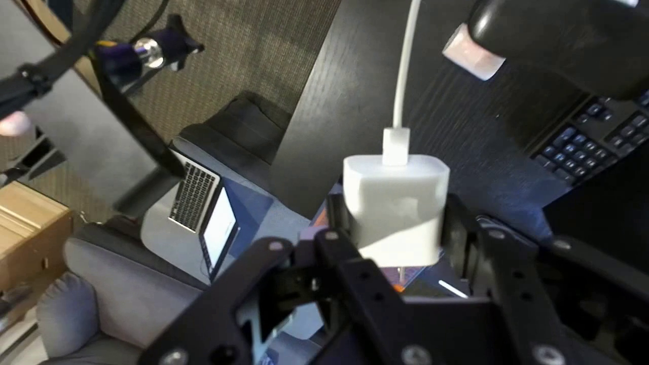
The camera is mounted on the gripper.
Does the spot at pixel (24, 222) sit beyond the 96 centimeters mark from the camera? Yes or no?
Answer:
Yes.
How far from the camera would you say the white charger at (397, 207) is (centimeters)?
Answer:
14.9 centimeters.
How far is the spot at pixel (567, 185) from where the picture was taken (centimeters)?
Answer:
63.1 centimeters.
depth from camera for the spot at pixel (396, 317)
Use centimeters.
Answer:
8.0 centimeters.
